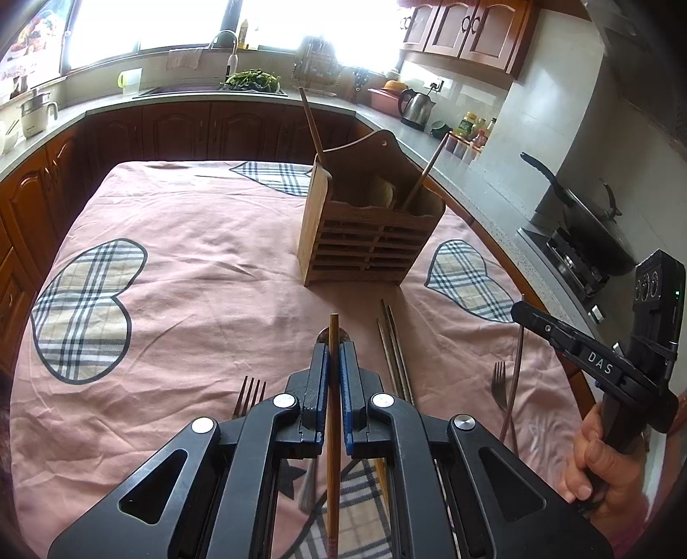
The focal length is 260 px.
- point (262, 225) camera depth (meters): 0.371
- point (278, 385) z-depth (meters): 0.223
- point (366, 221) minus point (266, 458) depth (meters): 0.214
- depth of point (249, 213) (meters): 0.384
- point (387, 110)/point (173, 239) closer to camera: point (173, 239)
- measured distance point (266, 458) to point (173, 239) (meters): 0.336
